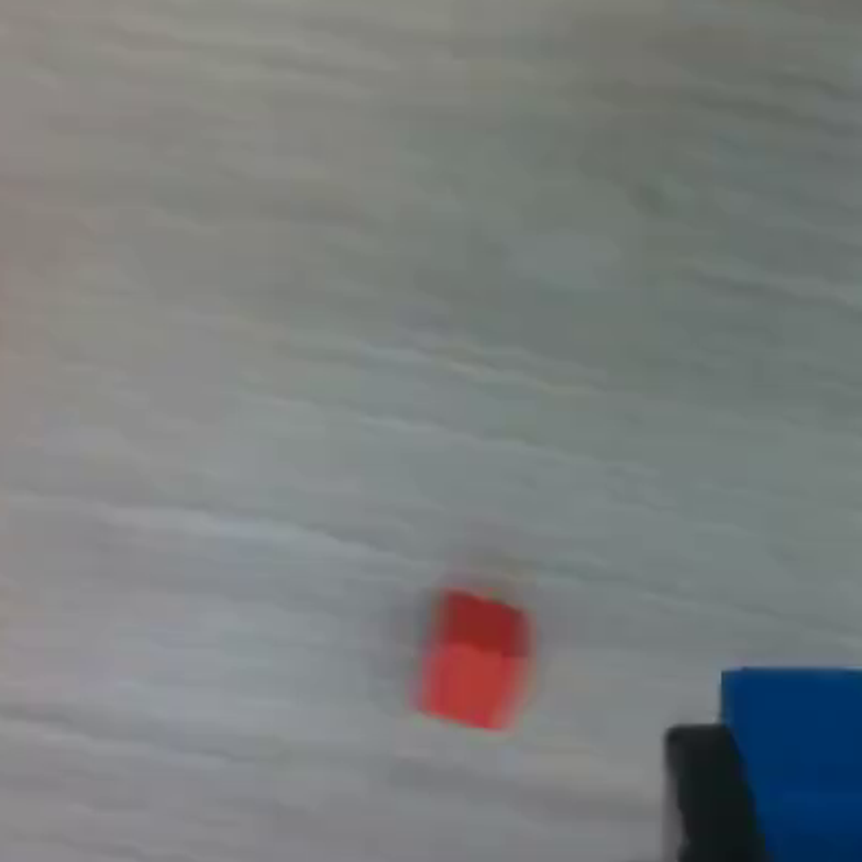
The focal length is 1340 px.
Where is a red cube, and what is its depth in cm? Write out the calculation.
Position in the image: (476, 658)
Edge pixels: (463, 722), (491, 599)
Apparent size = √((491 − 463)² + (722 − 599)²) = 126 px
Actual size ≈ 3.5 cm
Distance = focal length × actual size ÷ apparent size = 1340 × 3.5 ÷ 126 = 37.2 cm
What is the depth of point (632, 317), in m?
0.351
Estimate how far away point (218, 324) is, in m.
0.355
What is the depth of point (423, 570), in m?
0.384
